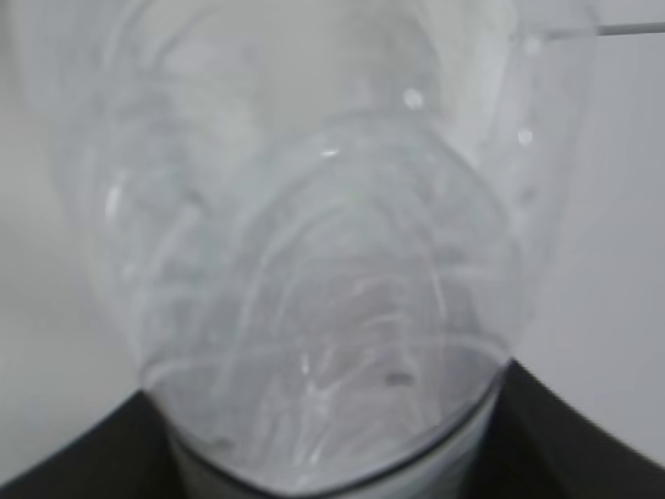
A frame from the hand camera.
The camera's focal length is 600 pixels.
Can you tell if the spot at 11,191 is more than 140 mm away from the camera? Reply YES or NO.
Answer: YES
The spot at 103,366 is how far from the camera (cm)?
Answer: 23.3 cm.
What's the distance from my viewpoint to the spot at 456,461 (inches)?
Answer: Roughly 4.2 in.
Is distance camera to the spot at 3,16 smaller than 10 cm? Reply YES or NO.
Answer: NO
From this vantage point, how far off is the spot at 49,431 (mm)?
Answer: About 219 mm from the camera.
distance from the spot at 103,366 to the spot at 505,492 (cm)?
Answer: Roughly 18.9 cm.
